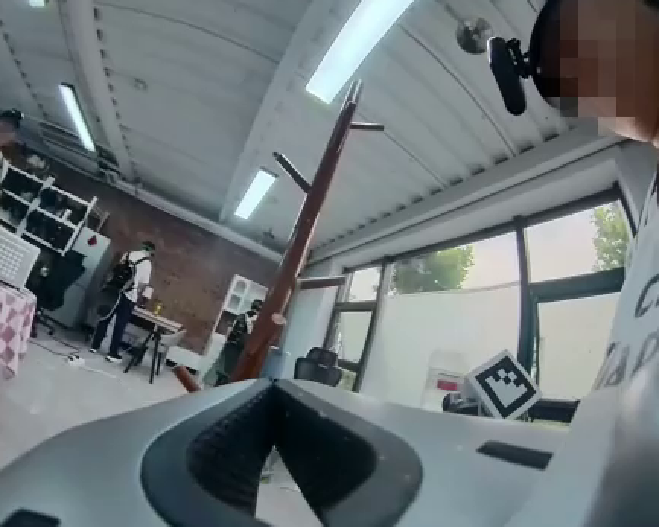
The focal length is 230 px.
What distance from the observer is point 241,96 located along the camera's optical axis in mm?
1748

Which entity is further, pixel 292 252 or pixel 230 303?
pixel 230 303

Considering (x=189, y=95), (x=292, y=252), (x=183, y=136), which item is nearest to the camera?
(x=292, y=252)

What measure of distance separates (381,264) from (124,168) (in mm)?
4490

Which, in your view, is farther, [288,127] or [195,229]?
[195,229]

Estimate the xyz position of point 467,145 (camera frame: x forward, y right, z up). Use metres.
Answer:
(1.808, 1.220, 0.988)

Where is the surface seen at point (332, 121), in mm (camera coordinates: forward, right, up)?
(1909, 72, 1269)

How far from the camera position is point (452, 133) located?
1747mm

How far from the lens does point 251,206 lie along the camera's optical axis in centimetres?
282.9

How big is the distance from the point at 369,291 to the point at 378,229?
0.937 m

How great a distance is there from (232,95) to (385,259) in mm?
2727

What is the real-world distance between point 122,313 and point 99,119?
2.764 metres

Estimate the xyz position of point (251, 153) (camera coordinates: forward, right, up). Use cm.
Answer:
(225.9, -79.6, 121.3)

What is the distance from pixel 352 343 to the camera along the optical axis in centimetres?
320.0

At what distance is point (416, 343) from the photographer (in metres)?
2.444

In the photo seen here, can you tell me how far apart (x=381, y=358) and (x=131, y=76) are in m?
4.248

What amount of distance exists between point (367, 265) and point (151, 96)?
3.677 meters

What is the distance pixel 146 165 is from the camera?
285.3cm

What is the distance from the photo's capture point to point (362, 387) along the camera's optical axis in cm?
269.0

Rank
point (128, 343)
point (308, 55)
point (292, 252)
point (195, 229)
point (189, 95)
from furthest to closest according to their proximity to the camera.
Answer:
1. point (195, 229)
2. point (128, 343)
3. point (189, 95)
4. point (308, 55)
5. point (292, 252)

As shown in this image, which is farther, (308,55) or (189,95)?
(189,95)

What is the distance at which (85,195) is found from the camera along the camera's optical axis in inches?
100.96

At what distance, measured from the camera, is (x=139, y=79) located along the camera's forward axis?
1487 mm
